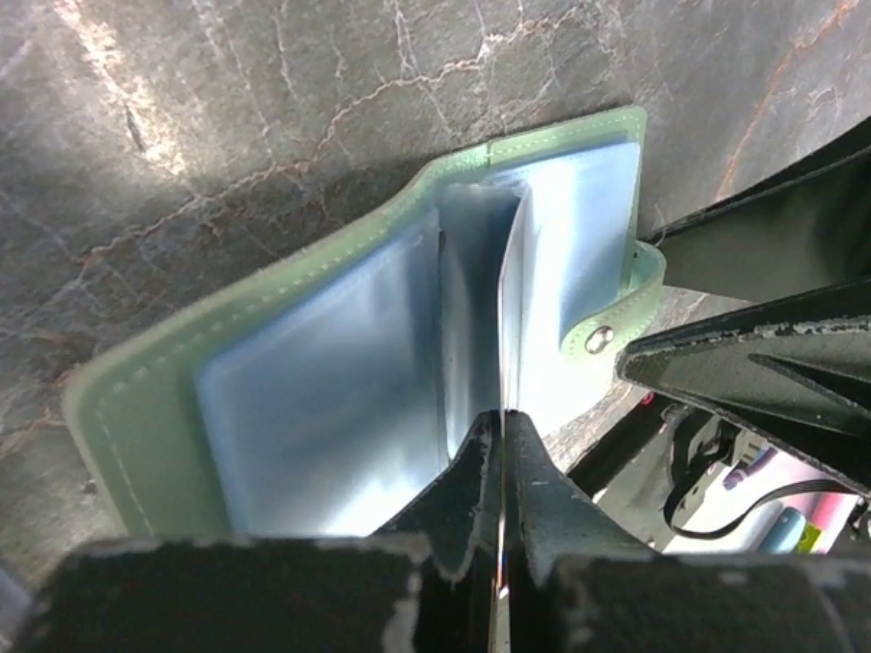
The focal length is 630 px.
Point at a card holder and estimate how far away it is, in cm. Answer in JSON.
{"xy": [270, 418], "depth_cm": 13.2}
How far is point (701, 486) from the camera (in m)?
0.346
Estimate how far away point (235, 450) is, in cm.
12.9
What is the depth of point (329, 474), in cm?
15.1
